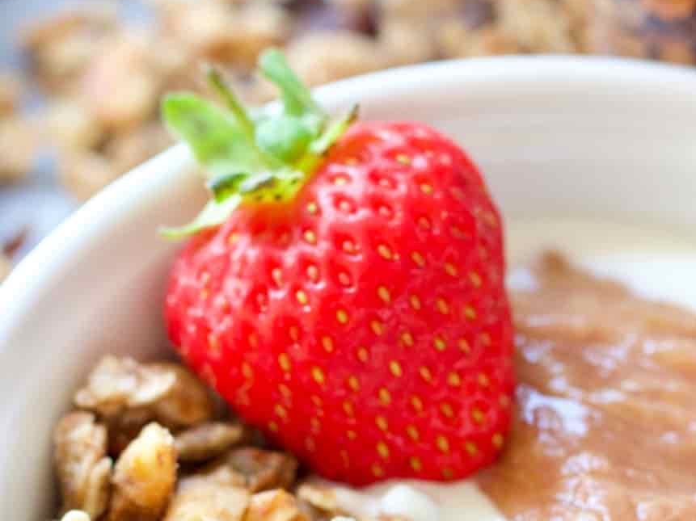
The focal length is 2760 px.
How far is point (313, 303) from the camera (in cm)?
25.9
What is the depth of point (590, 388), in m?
0.280
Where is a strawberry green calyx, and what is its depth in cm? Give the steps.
Position in the image: (252, 140)
Edge pixels: (163, 229), (355, 107)
Apparent size = √((355 - 163)² + (229 - 107)²) = 227 px
Actual size ≈ 2.2 cm
Distance = focal length · actual size / apparent size = 2760 · 2.2 / 227 = 26.7 cm
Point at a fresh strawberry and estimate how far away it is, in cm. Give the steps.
Position in the image: (345, 287)
Edge pixels: (214, 72), (461, 476)
Apparent size = √((461 - 214)² + (476 - 72)²) = 474 px
Actual size ≈ 4.5 cm
Distance = focal length · actual size / apparent size = 2760 · 4.5 / 474 = 26.2 cm
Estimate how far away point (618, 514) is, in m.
0.265
